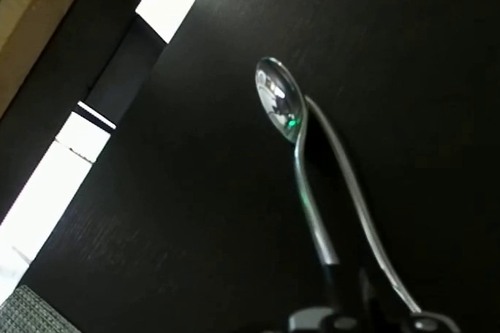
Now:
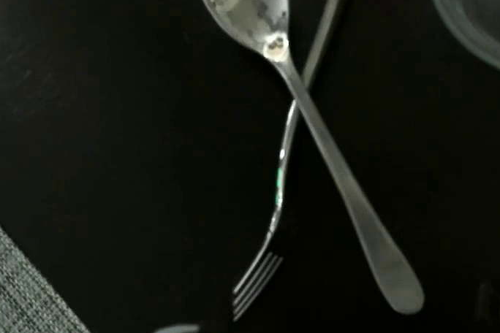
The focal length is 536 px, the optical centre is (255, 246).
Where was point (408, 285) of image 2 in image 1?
out of view
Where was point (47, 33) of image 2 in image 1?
[176, 217]
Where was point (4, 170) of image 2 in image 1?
out of view
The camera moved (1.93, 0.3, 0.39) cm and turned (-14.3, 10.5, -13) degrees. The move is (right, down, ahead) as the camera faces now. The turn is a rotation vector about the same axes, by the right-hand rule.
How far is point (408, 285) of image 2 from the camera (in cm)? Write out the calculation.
In image 1: out of view, so can't triangulate
Estimated depth ≈ 20.3 cm
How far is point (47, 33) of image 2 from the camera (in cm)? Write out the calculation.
In image 1: (176, 217)
Lens distortion: small
Corrected for the turn = (176, 217) rotated by (14.3, -10.5, 13) degrees = (91, 43)
Parallax in x = 91 − 47 = 44 px
Pixels from centre = 91 − 255 = -164 px
Depth = (focal length × move right − pixels from centre × move ahead) ÷ parallax = (536 × 1.93 − (-164) × 0.39) ÷ 44 = (1034.48 − (-63.96)) ÷ 44 = 1098.44 ÷ 44 = 25.0 cm
